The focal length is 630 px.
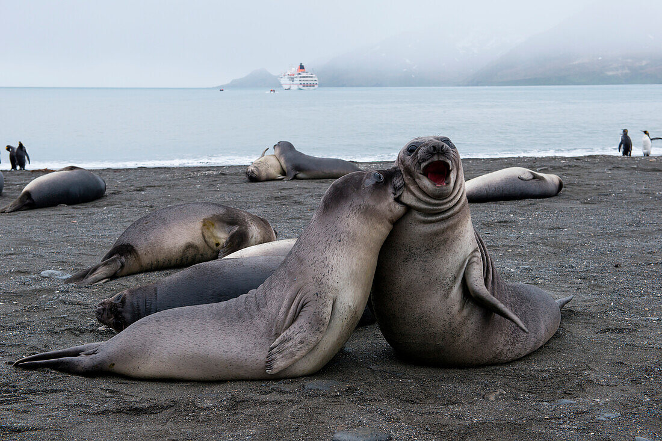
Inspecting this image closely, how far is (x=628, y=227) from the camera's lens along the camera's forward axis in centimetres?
723

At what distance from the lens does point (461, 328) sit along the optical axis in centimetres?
340

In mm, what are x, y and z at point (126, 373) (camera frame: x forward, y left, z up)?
(3365, 1088, -818)

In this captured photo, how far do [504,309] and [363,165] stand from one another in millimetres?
13022

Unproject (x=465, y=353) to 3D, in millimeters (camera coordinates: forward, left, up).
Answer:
(3469, -739, -730)

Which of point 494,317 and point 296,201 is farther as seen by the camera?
point 296,201

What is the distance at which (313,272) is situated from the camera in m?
3.31

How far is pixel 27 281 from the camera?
5.30 metres

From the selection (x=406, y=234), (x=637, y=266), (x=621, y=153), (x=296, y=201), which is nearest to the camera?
(x=406, y=234)

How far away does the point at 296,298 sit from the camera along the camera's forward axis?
129 inches

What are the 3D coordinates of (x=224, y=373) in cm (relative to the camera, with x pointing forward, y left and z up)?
(329, 56, -80)

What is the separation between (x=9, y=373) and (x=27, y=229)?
4913mm

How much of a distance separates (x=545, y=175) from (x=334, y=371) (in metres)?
7.80

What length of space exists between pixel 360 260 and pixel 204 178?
34.8 feet

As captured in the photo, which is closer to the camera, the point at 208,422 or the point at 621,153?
the point at 208,422

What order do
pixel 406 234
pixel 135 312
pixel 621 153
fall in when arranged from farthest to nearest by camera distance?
pixel 621 153 > pixel 135 312 > pixel 406 234

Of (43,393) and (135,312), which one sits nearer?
(43,393)

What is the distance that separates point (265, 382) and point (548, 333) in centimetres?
175

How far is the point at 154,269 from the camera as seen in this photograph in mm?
5879

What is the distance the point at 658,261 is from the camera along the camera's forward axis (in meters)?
5.61

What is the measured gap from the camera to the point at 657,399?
2973 millimetres

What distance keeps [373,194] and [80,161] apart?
19.2 metres

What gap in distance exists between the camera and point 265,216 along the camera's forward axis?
845cm
